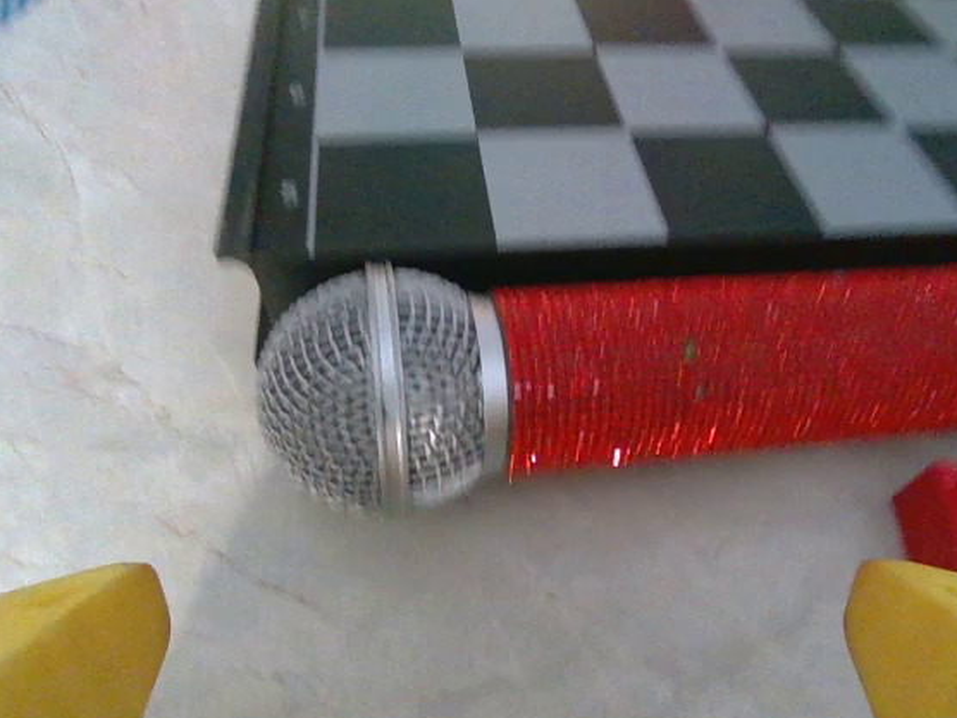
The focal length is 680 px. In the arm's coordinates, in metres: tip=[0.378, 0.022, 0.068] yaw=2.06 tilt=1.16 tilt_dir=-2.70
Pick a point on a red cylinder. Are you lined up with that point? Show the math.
Red cylinder: at (675, 369)
Where the gripper would land if lowered straight down: (479, 693)
Offset right in the picture ~ 0.035 m
Offset up in the picture ~ 0.049 m
Picture right, in the arm's axes = (cos(yaw), sin(yaw)) = (cos(2.06), sin(2.06)) = (-0.470, 0.883)
Picture up, in the arm's axes = (-sin(yaw), cos(yaw)) = (-0.883, -0.470)
Move = offset right * picture right + offset up * picture up = 0.035 * (-0.470, 0.883) + 0.049 * (-0.883, -0.470) = (-0.060, 0.008) m
Goal = tip + move = (0.378, 0.022) + (-0.060, 0.008) = (0.318, 0.030) m
Distance to move = sqrt((-0.060)**2 + 0.008**2) = 0.061 m
Lined up (within 0.02 m)? 0.061 >= 0.02, so no
